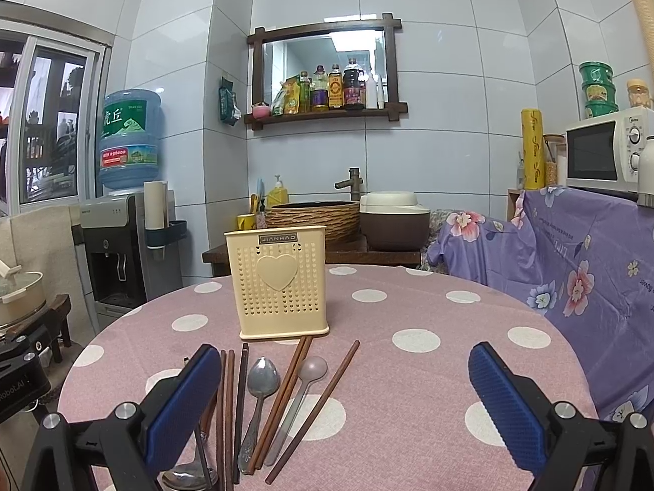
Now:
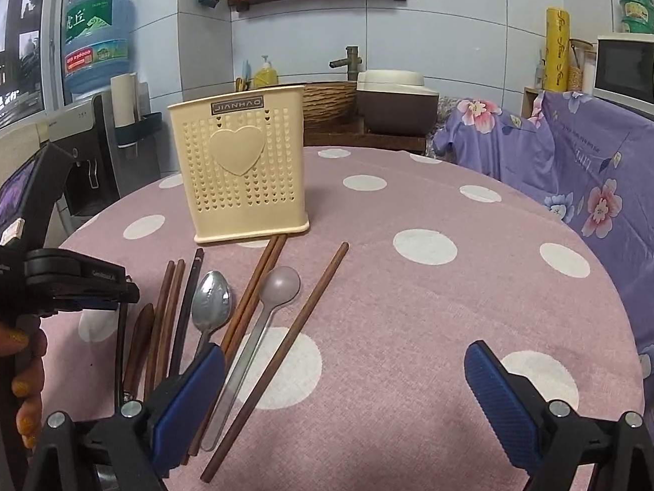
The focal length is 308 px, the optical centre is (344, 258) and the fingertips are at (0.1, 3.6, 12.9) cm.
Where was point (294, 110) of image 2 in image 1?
[319, 244]
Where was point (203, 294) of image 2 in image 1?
[256, 372]
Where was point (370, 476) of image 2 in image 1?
[381, 474]
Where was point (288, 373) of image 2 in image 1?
[323, 420]
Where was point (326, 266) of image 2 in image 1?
[344, 356]
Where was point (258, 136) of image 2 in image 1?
[293, 263]
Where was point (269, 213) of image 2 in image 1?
[299, 319]
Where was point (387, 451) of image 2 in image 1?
[392, 460]
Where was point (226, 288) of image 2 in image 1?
[274, 369]
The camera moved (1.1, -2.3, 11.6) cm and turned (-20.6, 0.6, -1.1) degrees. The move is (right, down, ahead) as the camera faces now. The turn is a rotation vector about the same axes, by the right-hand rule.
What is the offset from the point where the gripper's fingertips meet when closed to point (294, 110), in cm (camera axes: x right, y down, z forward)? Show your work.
In image 1: (319, 244)
Lens distortion: too large to triangulate
Estimated depth ≈ 26.7 cm
Right of the camera ≈ -4.8 cm
Down from the camera ≈ -14.1 cm
From the fingertips = (right, down, depth) − fingertips = (-4.8, -14.1, 26.7) − (0.1, 3.6, 12.9) = (-4.9, -17.7, 13.8) cm
Between the fingers? no
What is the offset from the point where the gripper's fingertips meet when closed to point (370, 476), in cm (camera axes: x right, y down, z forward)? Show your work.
In image 1: (381, 474)
Lens distortion: too large to triangulate
Estimated depth ≈ 13.1 cm
Right of the camera ≈ 1.4 cm
Down from the camera ≈ 11.4 cm
From the fingertips = (right, down, depth) − fingertips = (1.4, 11.4, 13.1) − (0.1, 3.6, 12.9) = (1.3, 7.8, 0.2) cm
Between the fingers? no
